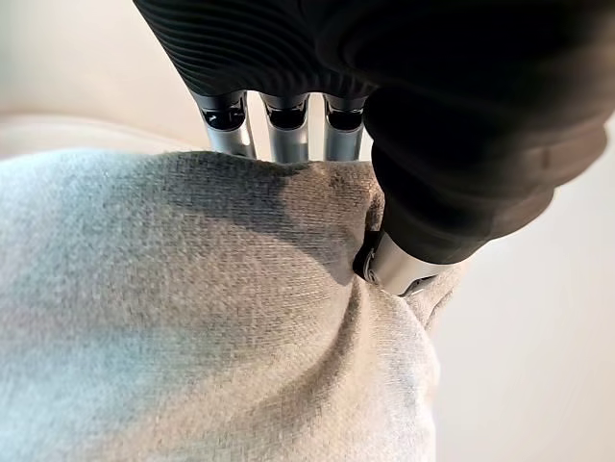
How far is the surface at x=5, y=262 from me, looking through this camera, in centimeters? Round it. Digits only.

10

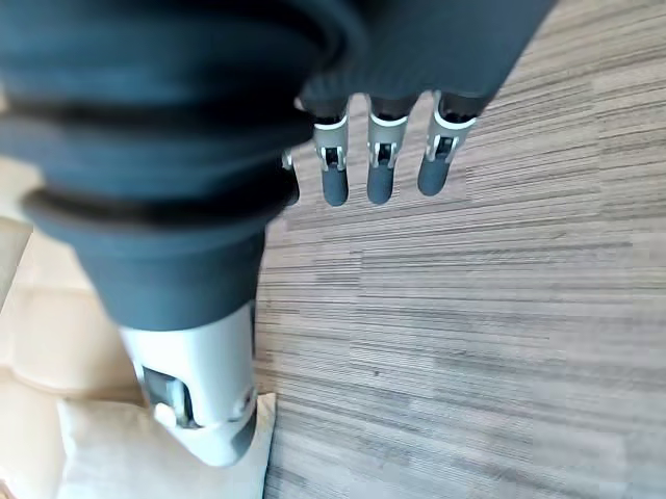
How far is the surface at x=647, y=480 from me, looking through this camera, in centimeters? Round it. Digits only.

43

